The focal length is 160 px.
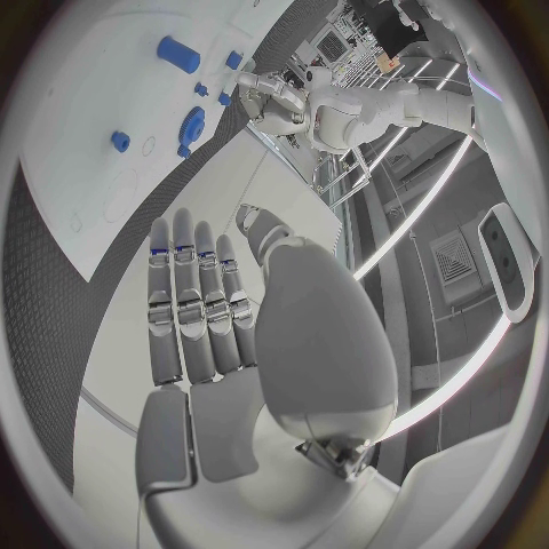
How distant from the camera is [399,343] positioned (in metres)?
1.798

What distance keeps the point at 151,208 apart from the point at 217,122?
24.9 cm

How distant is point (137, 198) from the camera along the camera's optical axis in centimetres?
18.7

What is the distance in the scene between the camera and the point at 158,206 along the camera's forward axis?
0.299 m

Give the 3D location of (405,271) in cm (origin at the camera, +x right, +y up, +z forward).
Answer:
(238.9, 4.6, 213.2)

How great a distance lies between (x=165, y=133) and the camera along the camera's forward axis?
0.517 ft

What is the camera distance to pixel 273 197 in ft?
4.368

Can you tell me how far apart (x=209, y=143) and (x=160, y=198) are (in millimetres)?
215

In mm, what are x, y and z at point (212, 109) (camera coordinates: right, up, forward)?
(-125, 284, 245)

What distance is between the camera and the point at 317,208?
1.392m

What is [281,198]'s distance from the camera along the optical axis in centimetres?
133.5

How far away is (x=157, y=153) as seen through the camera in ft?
0.561

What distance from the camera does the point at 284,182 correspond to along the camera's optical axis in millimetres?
1281

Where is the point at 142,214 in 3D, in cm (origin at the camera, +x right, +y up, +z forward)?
(-25.5, 9.7, 23.8)
